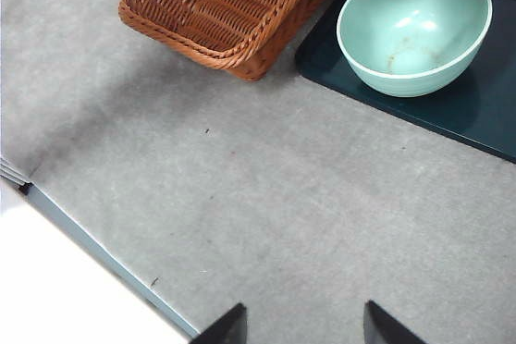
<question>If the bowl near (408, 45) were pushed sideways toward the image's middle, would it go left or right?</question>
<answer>left</answer>
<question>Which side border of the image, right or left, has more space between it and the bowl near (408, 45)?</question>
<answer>left</answer>
